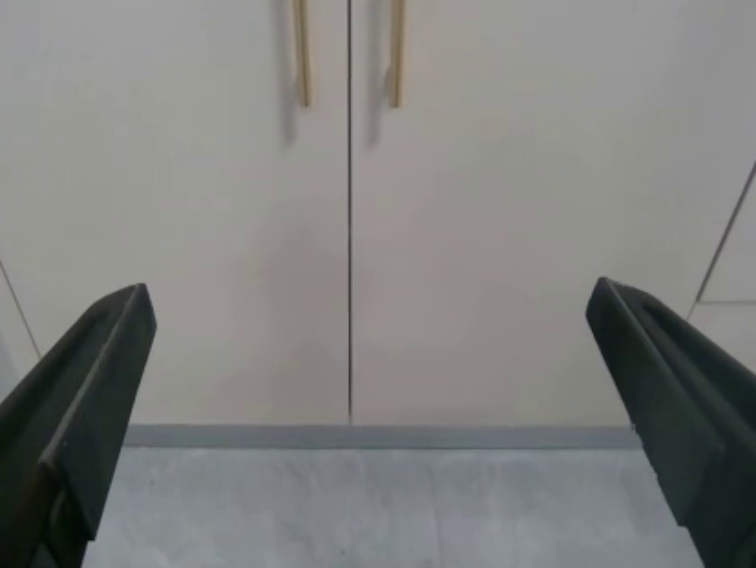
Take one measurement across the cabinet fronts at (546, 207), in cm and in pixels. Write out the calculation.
True size: about 40.0 cm
Opposite edges: (353, 207), (735, 207)
Size in pixels = 735 - 353 = 382 px
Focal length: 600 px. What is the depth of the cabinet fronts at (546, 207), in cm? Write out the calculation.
Distance from the camera = focal length * true size / size in pixels = 600 * 40.0 / 382 = 62.8 cm
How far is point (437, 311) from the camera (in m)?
0.72
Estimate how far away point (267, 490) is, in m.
0.91
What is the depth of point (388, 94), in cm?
55.2
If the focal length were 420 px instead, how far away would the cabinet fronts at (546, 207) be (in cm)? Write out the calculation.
Distance from the camera = focal length * true size / size in pixels = 420 * 40.0 / 382 = 44.0 cm
